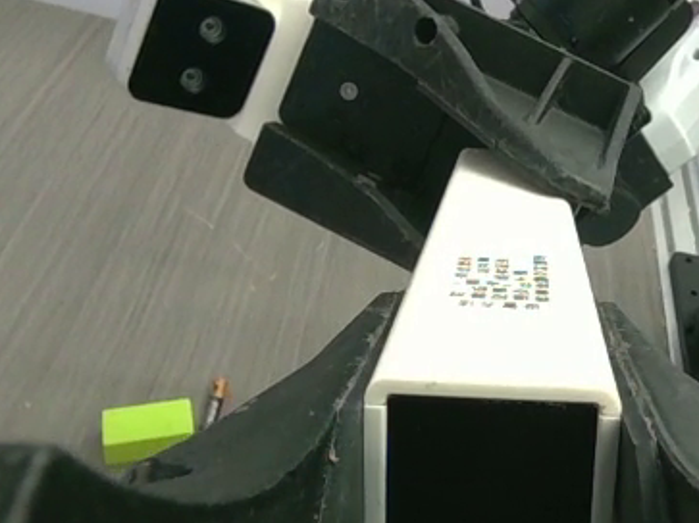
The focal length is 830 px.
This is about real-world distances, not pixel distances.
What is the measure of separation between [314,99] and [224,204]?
442mm

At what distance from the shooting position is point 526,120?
0.703ft

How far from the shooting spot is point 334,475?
87 mm

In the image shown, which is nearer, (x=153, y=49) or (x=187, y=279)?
(x=153, y=49)

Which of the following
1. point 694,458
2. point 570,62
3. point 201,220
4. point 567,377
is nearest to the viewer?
point 694,458

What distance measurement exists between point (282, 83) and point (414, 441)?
205 mm

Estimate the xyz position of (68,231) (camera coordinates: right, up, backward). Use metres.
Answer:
(-0.203, 0.024, -0.665)

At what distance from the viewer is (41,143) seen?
725mm

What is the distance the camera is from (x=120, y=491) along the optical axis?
46mm

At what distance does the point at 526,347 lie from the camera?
10.4 cm

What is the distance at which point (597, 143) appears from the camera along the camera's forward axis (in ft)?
0.72

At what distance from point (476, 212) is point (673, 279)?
585 mm

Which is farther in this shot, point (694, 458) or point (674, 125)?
point (674, 125)

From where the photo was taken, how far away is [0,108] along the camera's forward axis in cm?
74.7

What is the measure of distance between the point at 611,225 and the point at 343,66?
165mm

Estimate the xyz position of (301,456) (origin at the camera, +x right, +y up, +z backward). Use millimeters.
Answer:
(-4, -18, -80)

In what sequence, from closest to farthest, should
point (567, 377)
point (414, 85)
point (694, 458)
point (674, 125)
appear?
1. point (694, 458)
2. point (567, 377)
3. point (414, 85)
4. point (674, 125)

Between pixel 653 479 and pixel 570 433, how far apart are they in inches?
0.76

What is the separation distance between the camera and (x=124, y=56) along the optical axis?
0.28m

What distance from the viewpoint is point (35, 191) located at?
0.69 m

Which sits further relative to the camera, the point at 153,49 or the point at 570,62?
the point at 153,49

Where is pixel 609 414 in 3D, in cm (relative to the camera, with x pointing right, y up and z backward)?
(3.0, -1.8, -9.2)
